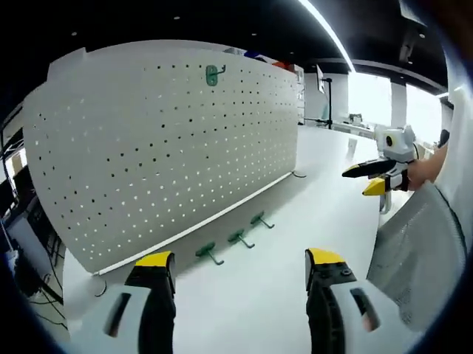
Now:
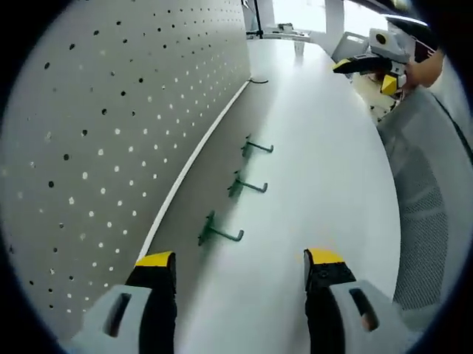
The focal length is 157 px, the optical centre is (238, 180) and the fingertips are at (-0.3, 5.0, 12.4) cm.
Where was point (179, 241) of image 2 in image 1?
[179, 250]
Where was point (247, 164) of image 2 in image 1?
[250, 229]
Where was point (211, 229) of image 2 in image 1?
[208, 253]
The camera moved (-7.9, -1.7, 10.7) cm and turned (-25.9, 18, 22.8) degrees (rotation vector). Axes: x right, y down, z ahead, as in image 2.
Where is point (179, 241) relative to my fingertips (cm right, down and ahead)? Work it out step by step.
In image 1: (179, 250)
Lens distortion: too large to triangulate
Estimated depth ≈ 17.6 cm
Right of the camera ≈ -7.5 cm
Down from the camera ≈ 7.7 cm
Offset = (right, down, depth) - fingertips = (-7.5, 7.7, 17.6) - (-0.3, 5.0, 12.4) = (-7.2, 2.7, 5.2) cm
If I closed now, would that point be between the fingertips? no
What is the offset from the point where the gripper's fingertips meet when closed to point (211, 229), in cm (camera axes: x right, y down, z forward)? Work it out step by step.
In image 1: (208, 253)
Lens distortion: small
Corrected for the turn = (208, 253) rotated by (25.9, -18, -22.8) degrees = (177, 197)
Shift in x = 177 - 211 = -34 px
Pixels from centre = 177 - 238 = -61 px
Depth = (focal length · move right - pixels from centre · move ahead) / shift = (157 · (-7.9) - (-61) · 10.7) / (-34) = (-1240.3 - (-652.7)) / (-34) = -587.6 / (-34) = 17.3 cm
Right of the camera ≈ -3.1 cm
Down from the camera ≈ 5.7 cm
Offset = (right, down, depth) - fingertips = (-3.1, 5.7, 17.3) - (-0.3, 5.0, 12.4) = (-2.8, 0.7, 4.9) cm
If I closed now, would that point be between the fingertips? no
